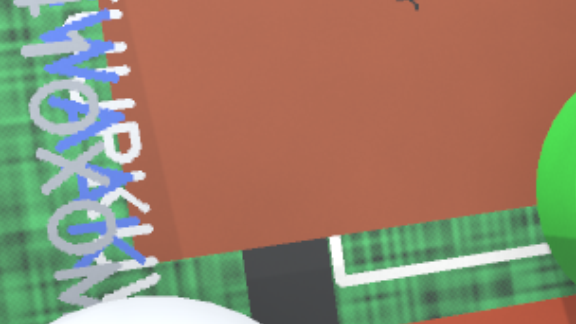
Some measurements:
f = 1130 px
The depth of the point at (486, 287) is 0.238m.
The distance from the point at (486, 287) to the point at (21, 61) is 0.105m.
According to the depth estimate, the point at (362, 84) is 0.235m from the camera.
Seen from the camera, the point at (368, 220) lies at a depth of 0.234m.
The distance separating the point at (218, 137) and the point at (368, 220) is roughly 0.035m.
